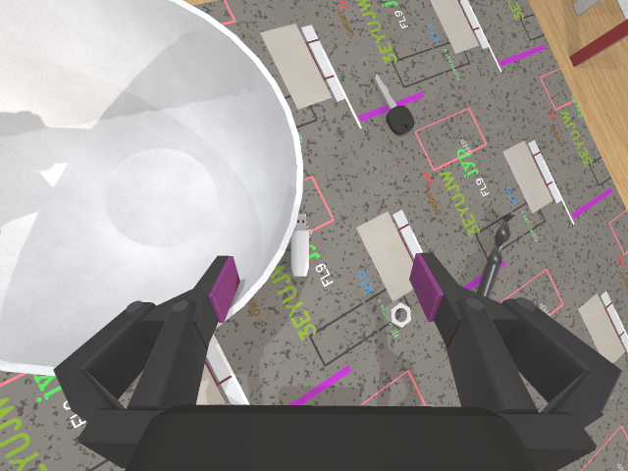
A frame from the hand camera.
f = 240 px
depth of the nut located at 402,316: 183 mm
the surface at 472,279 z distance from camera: 204 mm
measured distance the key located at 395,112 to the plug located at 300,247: 141 mm
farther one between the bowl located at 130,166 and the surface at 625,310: The surface at 625,310
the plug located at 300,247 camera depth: 162 mm
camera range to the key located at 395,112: 198 mm
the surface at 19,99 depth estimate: 117 mm
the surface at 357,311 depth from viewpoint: 179 mm
